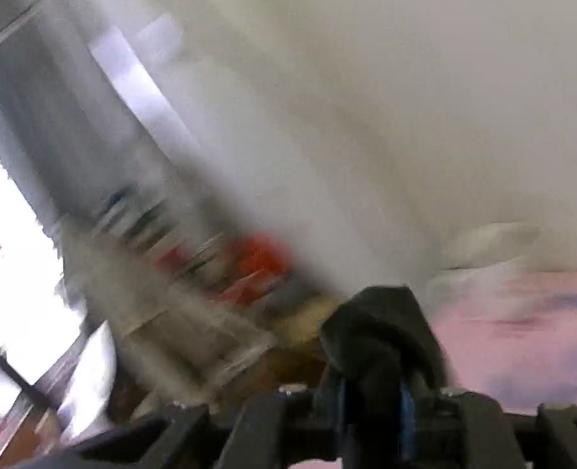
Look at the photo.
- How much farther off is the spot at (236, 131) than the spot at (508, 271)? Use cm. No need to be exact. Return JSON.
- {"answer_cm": 28}
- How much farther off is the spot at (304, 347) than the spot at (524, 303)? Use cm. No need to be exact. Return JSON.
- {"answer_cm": 31}
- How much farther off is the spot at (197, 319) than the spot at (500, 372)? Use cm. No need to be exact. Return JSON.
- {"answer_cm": 43}
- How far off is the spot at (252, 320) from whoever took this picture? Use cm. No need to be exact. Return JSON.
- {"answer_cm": 83}
